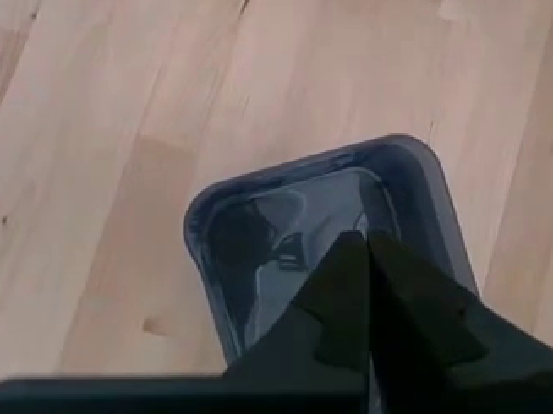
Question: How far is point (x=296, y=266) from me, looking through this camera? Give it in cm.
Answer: 35.2 centimetres

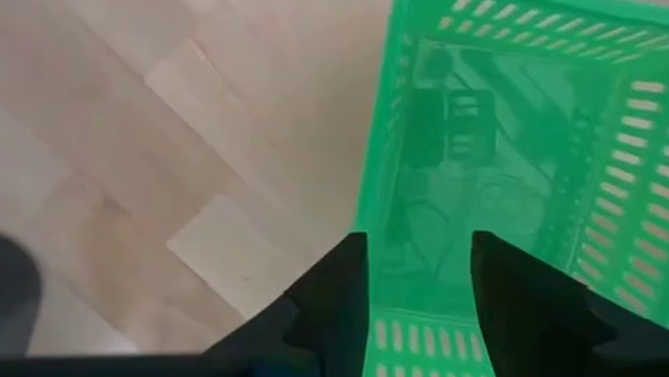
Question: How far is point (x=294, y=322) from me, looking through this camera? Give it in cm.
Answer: 6.4 centimetres

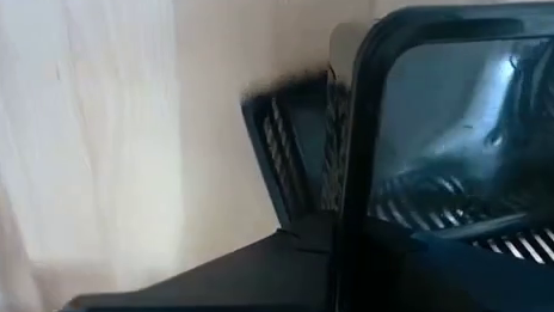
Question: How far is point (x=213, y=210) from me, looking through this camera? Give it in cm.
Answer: 21.4 centimetres

